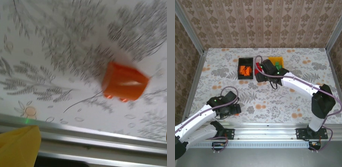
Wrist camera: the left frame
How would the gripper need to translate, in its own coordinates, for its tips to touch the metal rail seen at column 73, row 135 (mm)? 33 mm to the left / 61 mm down / 52 mm forward
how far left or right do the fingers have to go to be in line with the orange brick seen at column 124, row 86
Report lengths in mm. 19 mm to the right
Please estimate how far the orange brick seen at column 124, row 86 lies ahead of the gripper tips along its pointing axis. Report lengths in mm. 43 mm
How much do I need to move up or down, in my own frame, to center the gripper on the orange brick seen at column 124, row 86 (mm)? 8 mm up
